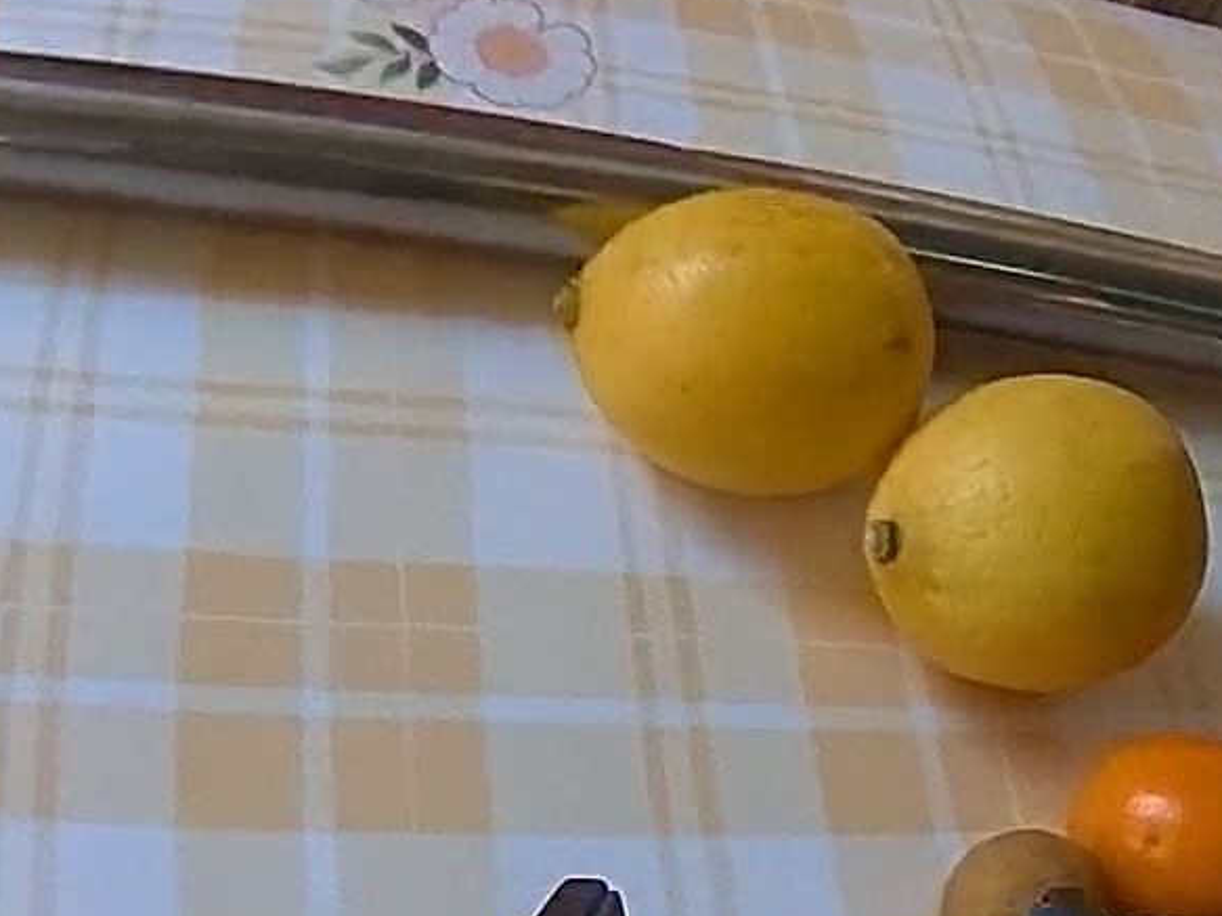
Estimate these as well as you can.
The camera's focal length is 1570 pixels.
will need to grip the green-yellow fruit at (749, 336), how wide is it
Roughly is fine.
approximately 6 cm
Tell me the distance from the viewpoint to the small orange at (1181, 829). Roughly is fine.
approximately 25 cm
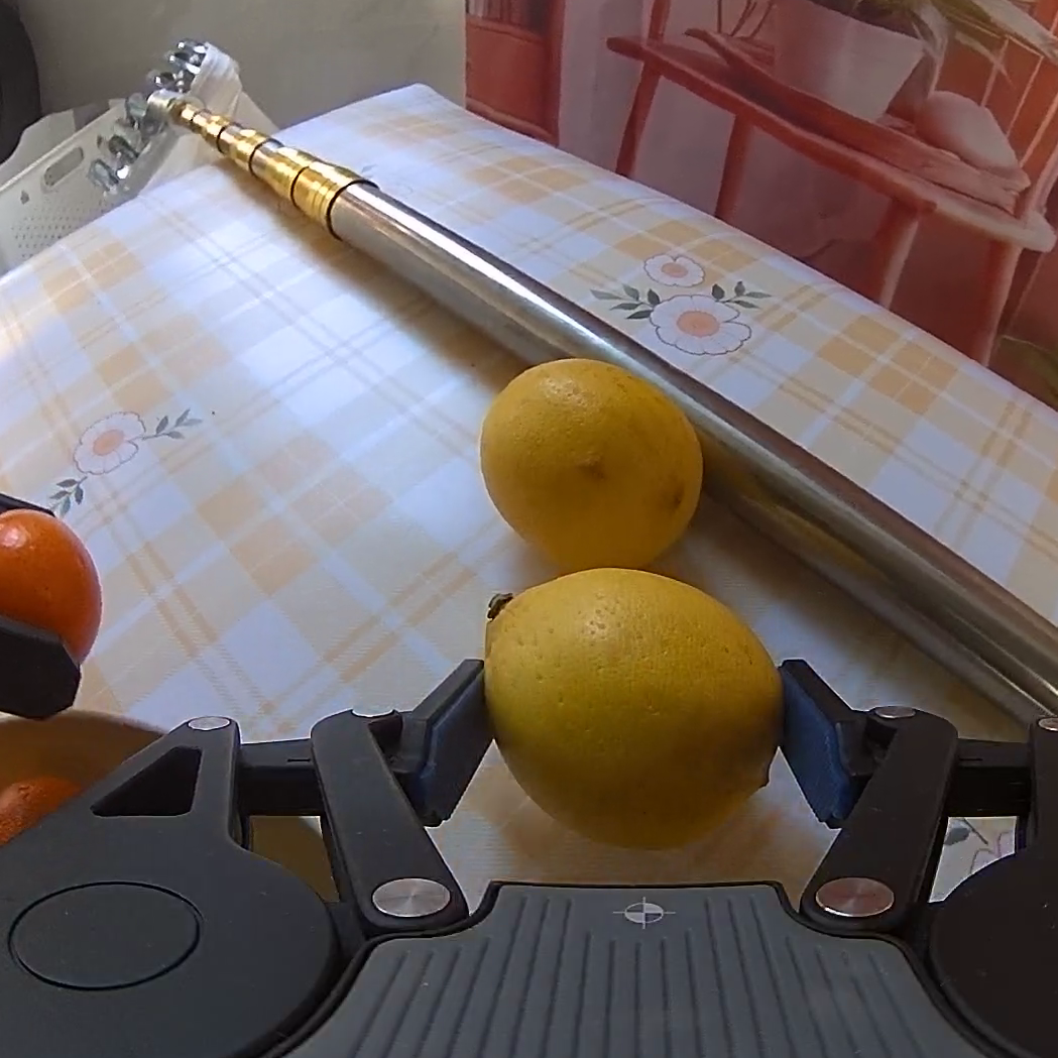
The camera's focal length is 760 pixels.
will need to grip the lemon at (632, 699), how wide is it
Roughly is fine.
approximately 5 cm
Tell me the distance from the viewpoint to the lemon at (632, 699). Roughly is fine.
approximately 11 cm
